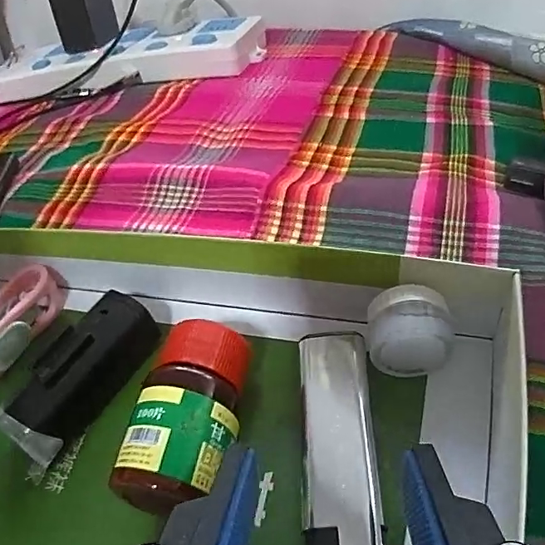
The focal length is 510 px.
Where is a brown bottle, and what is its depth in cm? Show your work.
Location: (180, 418)
Edges: (136, 399), (236, 439)
Apparent size = sqrt((236 - 136)^2 + (439 - 399)^2) = 108 px
True size: about 3.0 cm
Distance = focal length * true size / apparent size = 510 * 3.0 / 108 = 14.2 cm
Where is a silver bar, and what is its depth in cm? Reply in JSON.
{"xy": [340, 439], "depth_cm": 14.6}
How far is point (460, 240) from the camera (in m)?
0.209
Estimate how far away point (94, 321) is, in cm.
16.7
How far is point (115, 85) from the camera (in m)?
0.347
